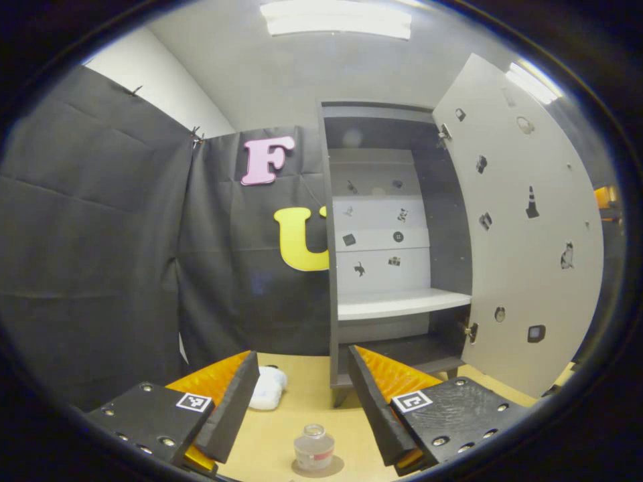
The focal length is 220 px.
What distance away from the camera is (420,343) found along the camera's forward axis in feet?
1.872

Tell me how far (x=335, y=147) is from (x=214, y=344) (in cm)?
118.3

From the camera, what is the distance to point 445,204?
1.935 feet

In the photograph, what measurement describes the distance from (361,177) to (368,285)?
459mm

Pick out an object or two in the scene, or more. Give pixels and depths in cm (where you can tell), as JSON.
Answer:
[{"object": "table", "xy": [278, 431]}, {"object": "cabinet", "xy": [394, 268], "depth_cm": 72.2}, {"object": "pale shelf", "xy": [402, 303], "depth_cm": 49.1}, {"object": "round coaster", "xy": [333, 464]}]

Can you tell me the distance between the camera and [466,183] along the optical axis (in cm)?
43.7

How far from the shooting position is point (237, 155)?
104.8 cm

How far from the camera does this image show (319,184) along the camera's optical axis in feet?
3.280

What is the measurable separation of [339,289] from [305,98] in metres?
2.487

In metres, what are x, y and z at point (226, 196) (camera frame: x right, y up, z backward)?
(-0.473, 0.258, -0.982)

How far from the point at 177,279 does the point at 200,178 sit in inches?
24.76

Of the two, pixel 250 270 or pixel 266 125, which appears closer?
pixel 250 270

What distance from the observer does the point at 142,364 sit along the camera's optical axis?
491mm

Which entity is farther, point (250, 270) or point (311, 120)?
point (311, 120)

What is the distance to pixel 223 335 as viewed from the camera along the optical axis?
0.868 m

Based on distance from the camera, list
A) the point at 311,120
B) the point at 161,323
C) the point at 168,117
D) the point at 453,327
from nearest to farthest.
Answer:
1. the point at 453,327
2. the point at 161,323
3. the point at 168,117
4. the point at 311,120

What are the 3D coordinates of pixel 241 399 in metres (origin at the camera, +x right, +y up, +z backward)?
(-0.044, -0.107, -0.087)

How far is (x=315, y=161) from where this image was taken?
1.040 meters
